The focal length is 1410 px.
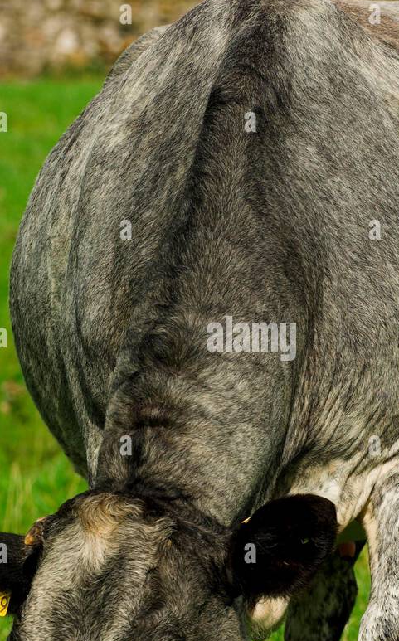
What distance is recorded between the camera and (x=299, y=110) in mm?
5060

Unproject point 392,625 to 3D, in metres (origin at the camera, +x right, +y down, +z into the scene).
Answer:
(0.63, 0.99, 4.53)

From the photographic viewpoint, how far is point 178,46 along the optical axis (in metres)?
5.71

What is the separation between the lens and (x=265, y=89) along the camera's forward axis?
5.02 metres

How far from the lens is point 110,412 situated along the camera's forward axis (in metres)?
4.45

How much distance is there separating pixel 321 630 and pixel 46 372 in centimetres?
179

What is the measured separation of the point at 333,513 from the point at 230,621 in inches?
17.8

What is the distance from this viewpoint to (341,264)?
483cm

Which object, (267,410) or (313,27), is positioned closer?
(267,410)

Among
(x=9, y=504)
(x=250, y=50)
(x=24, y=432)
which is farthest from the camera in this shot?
(x=24, y=432)

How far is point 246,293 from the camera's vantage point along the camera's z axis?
4551 millimetres

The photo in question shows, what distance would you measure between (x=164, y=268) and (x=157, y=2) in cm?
2221

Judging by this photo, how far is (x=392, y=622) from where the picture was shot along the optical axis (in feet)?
14.9

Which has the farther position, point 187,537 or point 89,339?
point 89,339

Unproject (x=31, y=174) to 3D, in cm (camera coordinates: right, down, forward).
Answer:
(-219, -190, 1861)

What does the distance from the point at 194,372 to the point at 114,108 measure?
6.80 feet

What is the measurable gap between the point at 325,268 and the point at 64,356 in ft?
5.35

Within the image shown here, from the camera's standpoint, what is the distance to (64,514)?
13.7 ft

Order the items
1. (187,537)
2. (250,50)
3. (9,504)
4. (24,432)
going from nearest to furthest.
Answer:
1. (187,537)
2. (250,50)
3. (9,504)
4. (24,432)

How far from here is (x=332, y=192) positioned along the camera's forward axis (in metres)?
4.92

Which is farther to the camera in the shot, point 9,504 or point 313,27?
point 9,504

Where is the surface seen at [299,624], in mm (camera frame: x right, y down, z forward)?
(456, 1392, 6405)

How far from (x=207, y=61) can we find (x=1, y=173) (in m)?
13.5
